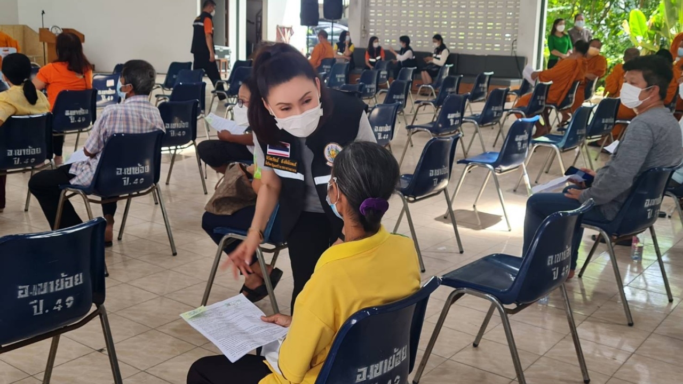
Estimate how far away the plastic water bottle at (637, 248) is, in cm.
460.5
